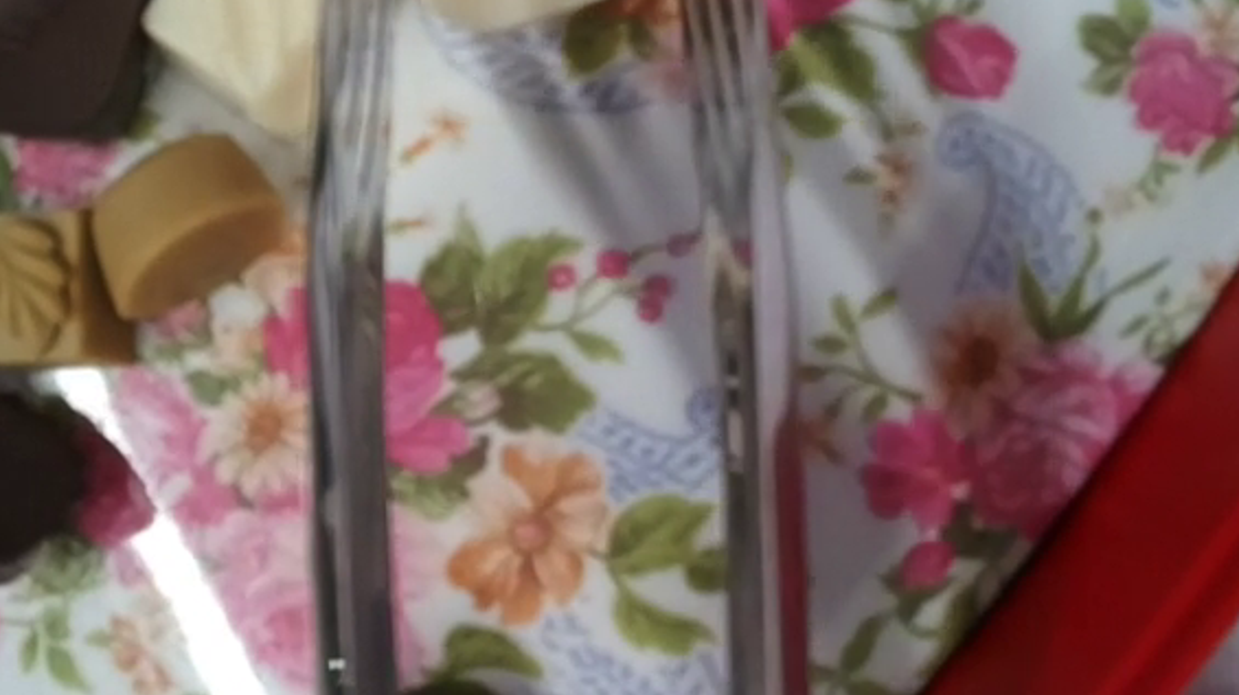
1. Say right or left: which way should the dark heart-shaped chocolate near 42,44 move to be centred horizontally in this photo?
right
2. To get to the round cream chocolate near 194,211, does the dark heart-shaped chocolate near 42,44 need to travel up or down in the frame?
down
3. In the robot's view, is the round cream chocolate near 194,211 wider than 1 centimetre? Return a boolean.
True
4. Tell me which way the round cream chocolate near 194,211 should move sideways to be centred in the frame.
right
